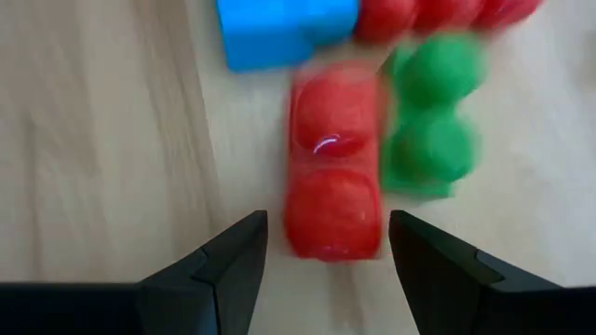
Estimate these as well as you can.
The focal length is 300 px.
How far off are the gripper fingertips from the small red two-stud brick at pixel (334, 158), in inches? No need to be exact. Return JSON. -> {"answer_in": 1}
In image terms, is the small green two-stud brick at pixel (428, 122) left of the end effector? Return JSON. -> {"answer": false}
